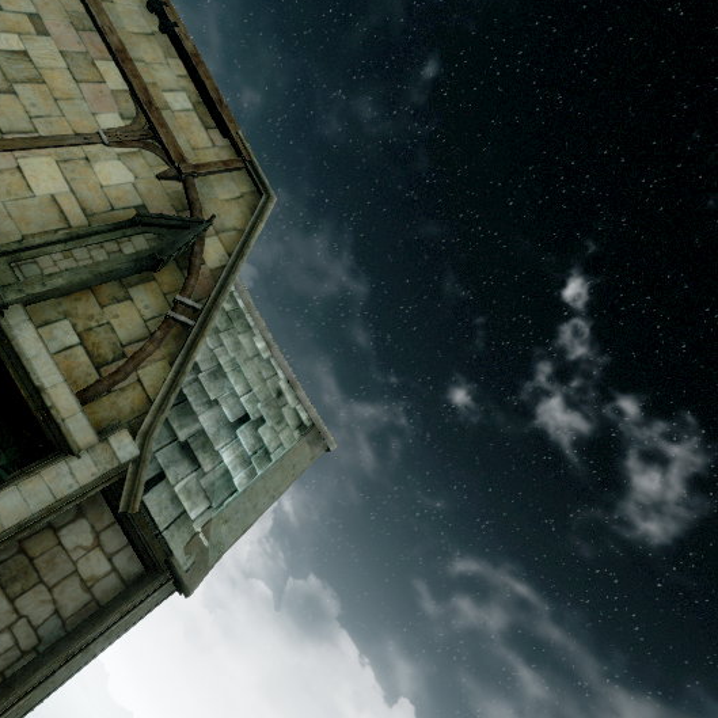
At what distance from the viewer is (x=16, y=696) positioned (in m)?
6.55

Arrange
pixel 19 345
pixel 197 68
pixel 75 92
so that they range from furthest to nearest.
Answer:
pixel 197 68 → pixel 75 92 → pixel 19 345

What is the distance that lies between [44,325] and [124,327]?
4.00 feet

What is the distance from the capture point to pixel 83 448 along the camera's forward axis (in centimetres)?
730

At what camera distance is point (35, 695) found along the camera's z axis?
6731 millimetres

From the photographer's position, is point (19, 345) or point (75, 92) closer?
point (19, 345)

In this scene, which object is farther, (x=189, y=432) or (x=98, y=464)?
(x=189, y=432)

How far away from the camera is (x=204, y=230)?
29.7 feet

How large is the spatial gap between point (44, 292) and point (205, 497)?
480 cm

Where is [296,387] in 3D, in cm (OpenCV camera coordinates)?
(-196, 76, 1249)

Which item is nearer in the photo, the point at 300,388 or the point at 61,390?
the point at 61,390

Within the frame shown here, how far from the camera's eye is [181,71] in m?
10.4

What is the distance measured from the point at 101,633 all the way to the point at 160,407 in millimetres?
3568

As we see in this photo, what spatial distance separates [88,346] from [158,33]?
818 centimetres

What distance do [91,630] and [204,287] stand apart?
6285 mm

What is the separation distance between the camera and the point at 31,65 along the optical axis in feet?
27.4

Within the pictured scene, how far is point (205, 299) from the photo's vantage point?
940 cm

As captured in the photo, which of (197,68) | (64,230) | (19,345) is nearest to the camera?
(19,345)

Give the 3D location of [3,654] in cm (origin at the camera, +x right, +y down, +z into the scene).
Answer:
(-522, 423, 666)

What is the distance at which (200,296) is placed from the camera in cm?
934

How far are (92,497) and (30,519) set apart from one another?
97cm

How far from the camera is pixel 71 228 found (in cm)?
813

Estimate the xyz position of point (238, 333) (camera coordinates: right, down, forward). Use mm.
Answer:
(-3371, -730, 11526)
